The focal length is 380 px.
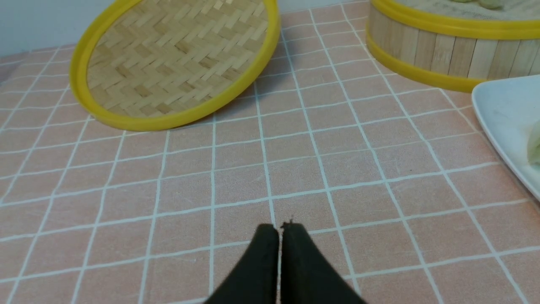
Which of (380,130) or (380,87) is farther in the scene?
(380,87)

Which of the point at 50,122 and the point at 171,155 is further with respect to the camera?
the point at 50,122

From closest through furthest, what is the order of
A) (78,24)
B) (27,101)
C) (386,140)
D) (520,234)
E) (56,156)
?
(520,234), (386,140), (56,156), (27,101), (78,24)

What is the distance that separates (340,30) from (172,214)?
35.4 cm

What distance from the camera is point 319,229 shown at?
0.284 metres

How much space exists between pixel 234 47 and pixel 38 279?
0.998ft

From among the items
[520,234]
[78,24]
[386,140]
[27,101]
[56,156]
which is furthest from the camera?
[78,24]

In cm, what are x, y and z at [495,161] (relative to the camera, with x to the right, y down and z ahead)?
(18.5, 0.4, 31.6)

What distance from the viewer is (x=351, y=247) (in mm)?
271

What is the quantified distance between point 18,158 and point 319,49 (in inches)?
14.28

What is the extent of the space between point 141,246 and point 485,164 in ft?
0.929

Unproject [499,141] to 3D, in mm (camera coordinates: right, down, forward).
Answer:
(190, -13, 318)

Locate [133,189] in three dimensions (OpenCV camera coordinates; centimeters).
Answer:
(-12.2, 2.9, 33.7)

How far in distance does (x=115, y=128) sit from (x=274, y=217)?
0.218m

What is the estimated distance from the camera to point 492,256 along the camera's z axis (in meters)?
0.254

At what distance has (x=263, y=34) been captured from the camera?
43.3 cm

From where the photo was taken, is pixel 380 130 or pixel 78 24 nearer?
pixel 380 130

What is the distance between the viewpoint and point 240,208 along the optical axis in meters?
0.308

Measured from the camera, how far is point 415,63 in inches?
15.94

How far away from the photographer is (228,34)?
18.38 inches

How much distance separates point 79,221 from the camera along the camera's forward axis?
316 millimetres

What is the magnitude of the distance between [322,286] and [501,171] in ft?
0.946

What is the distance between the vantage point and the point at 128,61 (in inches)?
19.07
